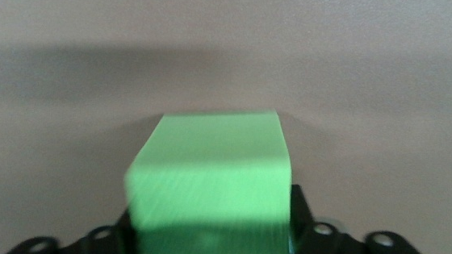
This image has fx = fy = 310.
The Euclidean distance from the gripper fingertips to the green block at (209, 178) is 5.5 cm.
